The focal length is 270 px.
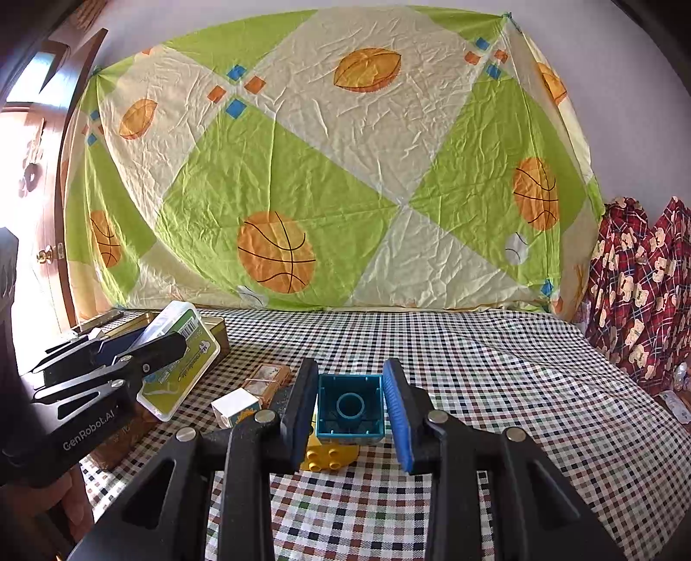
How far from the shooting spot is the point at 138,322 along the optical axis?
369 millimetres

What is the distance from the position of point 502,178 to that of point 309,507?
585 mm

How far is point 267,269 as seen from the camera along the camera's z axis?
48.7 centimetres

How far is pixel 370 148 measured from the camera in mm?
427

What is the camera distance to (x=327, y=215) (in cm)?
46.2

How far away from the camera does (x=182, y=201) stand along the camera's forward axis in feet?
1.481

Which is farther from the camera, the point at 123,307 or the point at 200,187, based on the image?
the point at 123,307

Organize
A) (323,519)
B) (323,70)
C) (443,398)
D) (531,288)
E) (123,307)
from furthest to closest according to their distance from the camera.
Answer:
(123,307) → (531,288) → (323,70) → (443,398) → (323,519)

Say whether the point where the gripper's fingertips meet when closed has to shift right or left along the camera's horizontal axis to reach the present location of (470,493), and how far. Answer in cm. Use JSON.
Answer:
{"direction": "right", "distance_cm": 2.6}

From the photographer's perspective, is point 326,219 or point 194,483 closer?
point 194,483

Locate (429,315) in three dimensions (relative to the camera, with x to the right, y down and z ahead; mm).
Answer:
(155, 35, 493)

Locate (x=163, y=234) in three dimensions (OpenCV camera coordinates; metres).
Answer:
(-0.421, -0.141, 0.483)

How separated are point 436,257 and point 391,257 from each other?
85mm

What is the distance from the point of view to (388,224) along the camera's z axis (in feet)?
1.521

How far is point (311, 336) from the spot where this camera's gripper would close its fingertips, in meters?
0.309

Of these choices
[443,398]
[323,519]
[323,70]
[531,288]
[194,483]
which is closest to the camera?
[194,483]

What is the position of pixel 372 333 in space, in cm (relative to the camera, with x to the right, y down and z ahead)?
(3.9, 6.0, 43.6)

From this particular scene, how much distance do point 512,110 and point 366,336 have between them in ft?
1.869

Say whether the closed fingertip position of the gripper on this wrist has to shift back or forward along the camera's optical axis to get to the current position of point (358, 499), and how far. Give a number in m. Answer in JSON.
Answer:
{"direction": "forward", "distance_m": 0.023}

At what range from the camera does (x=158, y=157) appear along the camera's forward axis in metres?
0.417

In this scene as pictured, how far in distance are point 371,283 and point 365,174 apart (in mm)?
202

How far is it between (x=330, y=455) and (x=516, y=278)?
1.637 ft

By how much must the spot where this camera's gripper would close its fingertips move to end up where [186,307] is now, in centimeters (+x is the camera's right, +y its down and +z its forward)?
(-11.2, -3.0, 2.8)

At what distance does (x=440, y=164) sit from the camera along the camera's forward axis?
0.429 meters

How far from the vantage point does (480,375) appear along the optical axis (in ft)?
0.988

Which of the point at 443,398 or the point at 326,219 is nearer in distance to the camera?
the point at 443,398

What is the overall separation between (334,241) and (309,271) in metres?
0.073
